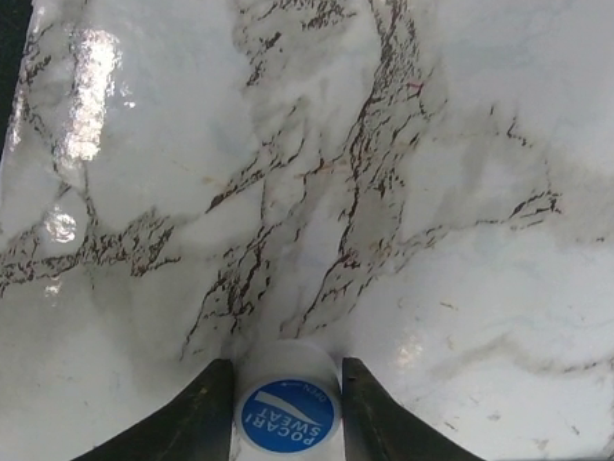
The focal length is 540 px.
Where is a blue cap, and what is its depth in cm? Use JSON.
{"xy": [287, 414], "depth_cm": 14.0}
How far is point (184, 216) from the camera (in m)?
0.13
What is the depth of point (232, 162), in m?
0.13
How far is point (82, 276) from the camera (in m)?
0.14
